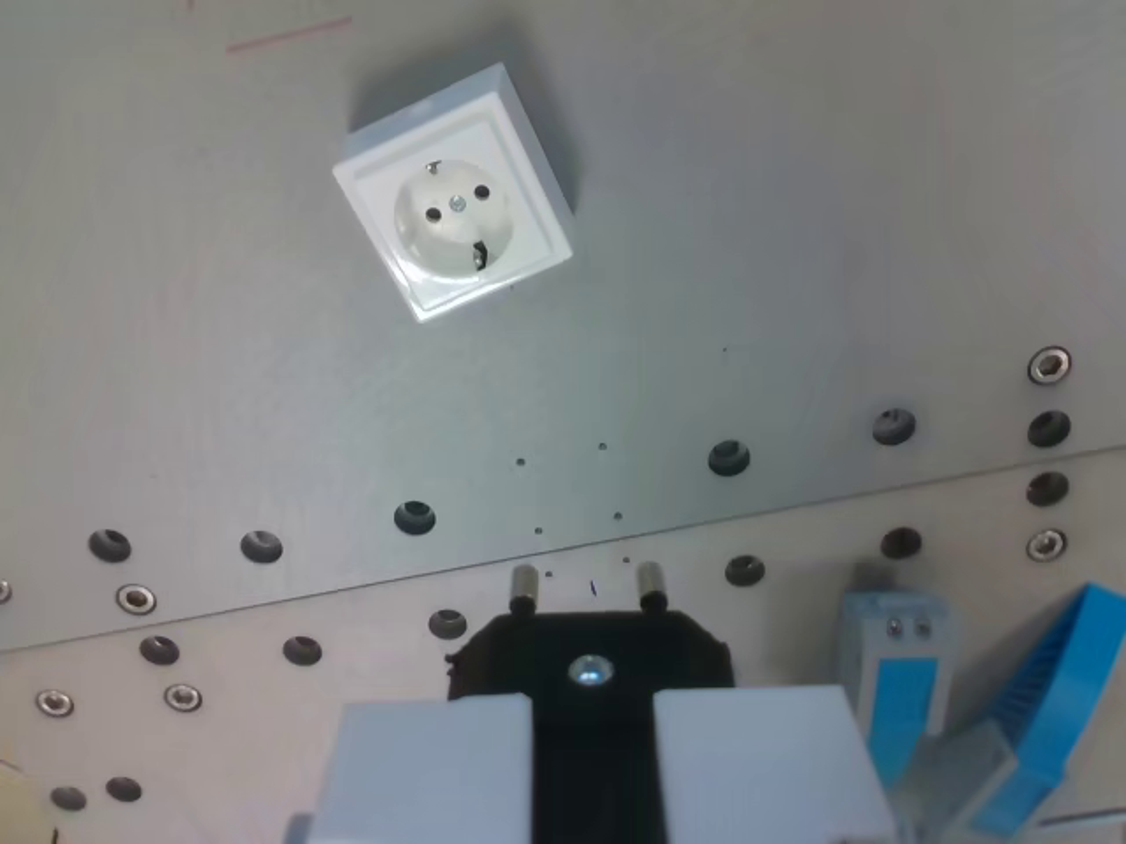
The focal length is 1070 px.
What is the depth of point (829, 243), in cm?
41.5
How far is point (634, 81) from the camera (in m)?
0.39
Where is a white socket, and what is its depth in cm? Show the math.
Pixel: (451, 189)
Edges: (412, 106), (499, 287)
Size in pixels = sqrt((499 - 412)^2 + (287 - 106)^2) = 201 px
True size ≈ 6.9 cm
Depth = focal length * true size / size in pixels = 1070 * 6.9 / 201 = 36.7 cm
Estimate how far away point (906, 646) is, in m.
0.46
